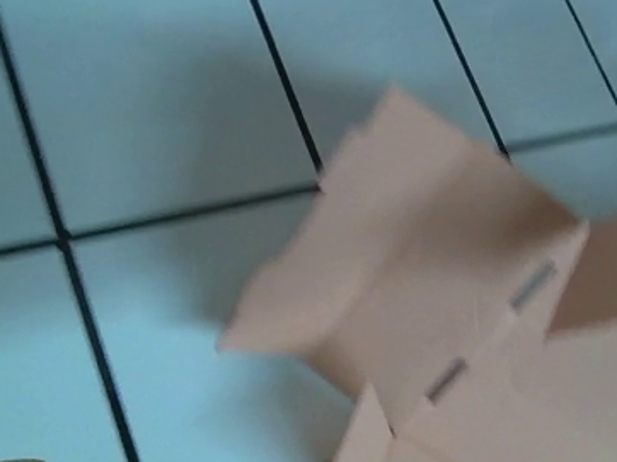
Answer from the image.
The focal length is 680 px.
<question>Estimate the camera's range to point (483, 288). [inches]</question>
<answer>Approx. 8.7 inches</answer>
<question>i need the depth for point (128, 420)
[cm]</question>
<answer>Approx. 21.2 centimetres</answer>
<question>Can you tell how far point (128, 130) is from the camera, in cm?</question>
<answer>Approx. 24.8 centimetres</answer>
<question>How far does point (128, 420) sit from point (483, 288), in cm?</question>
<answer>Approx. 12.0 centimetres</answer>
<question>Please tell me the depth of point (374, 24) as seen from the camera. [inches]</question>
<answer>Approx. 12.4 inches</answer>
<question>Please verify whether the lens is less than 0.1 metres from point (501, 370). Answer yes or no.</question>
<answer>No</answer>
